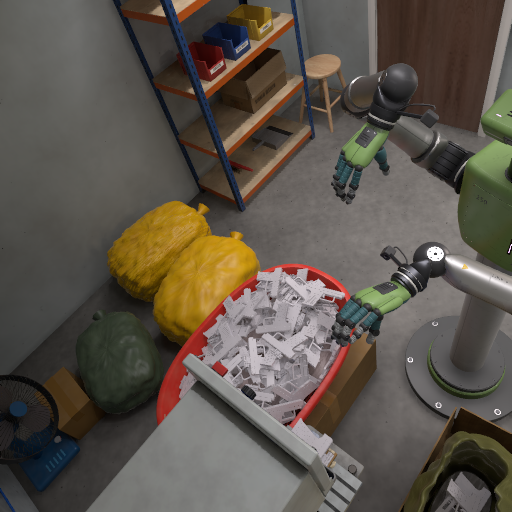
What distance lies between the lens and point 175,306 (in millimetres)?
2297

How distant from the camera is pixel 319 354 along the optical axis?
1.824 metres

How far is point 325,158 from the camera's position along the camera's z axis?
327.9 cm

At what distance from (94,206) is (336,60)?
2.018 m

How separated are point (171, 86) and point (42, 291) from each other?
4.788ft

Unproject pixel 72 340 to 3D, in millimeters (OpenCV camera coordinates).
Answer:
(-1170, 539, 2794)

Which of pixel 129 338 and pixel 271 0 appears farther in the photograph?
pixel 271 0

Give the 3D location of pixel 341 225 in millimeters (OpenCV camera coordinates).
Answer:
(558, -199, 2861)

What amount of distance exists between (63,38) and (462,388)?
2531 mm

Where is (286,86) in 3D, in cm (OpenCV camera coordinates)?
(21.1, -117.3, 303.0)

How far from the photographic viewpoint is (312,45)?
3599mm

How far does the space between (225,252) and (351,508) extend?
136.6 centimetres

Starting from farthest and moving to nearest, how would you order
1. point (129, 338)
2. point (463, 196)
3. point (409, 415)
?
1. point (129, 338)
2. point (409, 415)
3. point (463, 196)

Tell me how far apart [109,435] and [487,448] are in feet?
5.975

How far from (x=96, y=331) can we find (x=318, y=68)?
7.793ft

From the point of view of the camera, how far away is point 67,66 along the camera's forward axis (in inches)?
88.51

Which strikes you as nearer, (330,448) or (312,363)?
(330,448)

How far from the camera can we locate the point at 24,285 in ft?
8.447

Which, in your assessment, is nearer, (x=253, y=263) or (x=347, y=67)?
(x=253, y=263)

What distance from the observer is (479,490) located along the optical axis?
167.2 cm

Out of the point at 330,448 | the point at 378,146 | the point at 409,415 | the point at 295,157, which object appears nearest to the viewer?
the point at 378,146

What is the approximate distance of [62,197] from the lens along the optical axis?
2.527m

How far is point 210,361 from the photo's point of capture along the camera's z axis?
1887mm
